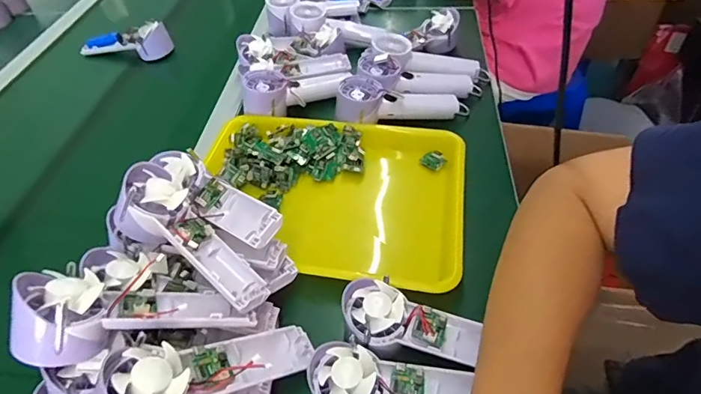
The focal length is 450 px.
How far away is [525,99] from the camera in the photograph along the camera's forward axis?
3.468ft

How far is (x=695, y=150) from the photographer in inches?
10.32

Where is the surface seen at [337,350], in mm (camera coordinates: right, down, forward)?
(-11, 130, 378)

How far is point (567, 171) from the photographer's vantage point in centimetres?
36.2

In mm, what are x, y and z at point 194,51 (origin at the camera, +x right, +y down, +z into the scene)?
(-664, -620, 1899)

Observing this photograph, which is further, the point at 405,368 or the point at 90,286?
the point at 405,368

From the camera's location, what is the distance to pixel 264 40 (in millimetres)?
745

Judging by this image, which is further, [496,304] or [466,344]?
[466,344]

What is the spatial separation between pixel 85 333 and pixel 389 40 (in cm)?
56.6

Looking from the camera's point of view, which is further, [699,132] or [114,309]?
[114,309]

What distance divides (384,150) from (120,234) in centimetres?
33.3

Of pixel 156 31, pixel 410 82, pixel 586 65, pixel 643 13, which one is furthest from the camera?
pixel 586 65

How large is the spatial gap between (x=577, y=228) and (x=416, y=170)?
279mm

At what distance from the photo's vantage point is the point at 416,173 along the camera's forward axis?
0.58 meters

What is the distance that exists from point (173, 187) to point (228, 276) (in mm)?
104

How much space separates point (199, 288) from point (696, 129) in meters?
0.41

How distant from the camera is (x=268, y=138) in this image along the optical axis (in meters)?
0.61

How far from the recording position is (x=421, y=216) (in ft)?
1.80

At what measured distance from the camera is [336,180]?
0.58 m

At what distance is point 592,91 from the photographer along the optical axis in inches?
62.46

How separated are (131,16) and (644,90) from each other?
1792 millimetres

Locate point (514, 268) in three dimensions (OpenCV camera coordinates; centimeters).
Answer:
(12.3, 5.3, 33.3)

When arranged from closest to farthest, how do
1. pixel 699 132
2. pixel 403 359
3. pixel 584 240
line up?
pixel 699 132
pixel 584 240
pixel 403 359
